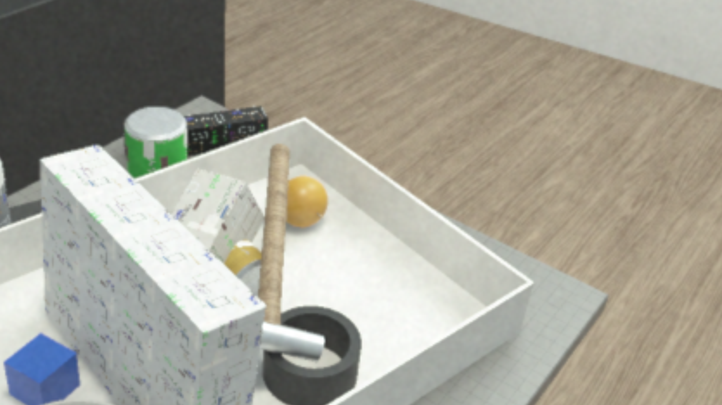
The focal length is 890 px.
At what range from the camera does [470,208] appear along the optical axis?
2.787 metres

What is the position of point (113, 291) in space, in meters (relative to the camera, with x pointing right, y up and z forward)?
(-0.224, -0.080, 0.809)

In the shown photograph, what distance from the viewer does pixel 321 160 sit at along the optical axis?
1196 millimetres

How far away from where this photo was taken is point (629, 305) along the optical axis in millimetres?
2497

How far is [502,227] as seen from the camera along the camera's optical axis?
8.941 ft

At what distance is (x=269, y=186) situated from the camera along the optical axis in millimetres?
1043

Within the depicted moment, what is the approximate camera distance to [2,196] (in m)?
0.959

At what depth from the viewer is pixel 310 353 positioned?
88.2cm

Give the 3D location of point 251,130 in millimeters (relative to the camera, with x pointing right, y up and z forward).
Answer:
(-153, 101, 1245)

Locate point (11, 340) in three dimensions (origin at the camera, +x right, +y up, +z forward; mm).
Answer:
(-363, -143, 932)

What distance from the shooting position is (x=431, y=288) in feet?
3.472

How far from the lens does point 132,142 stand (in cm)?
107.7

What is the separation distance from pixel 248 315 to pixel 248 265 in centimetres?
23.9
